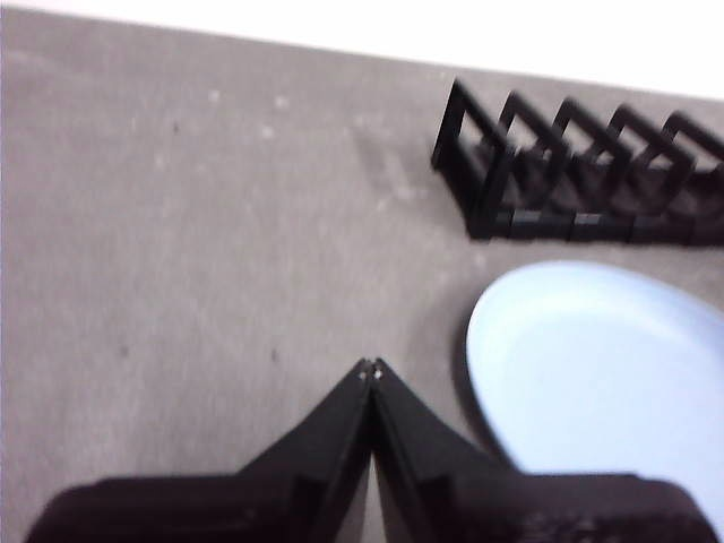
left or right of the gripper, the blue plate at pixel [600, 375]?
right
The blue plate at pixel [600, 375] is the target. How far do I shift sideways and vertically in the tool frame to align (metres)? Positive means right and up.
(0.134, -0.090)
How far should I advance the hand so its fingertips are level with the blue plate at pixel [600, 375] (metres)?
0.146
